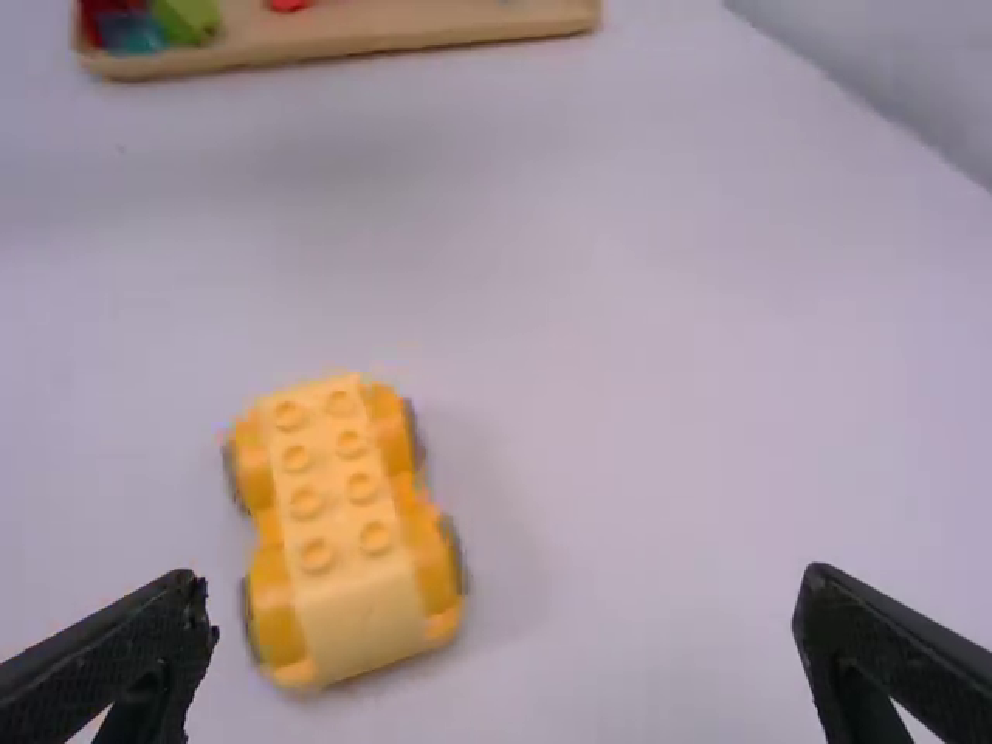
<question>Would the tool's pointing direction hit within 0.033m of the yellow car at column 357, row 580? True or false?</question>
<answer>false</answer>
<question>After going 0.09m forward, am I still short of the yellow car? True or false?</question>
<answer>false</answer>
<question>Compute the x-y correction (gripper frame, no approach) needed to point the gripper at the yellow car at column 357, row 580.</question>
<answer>left 0.039m, down 0.049m</answer>
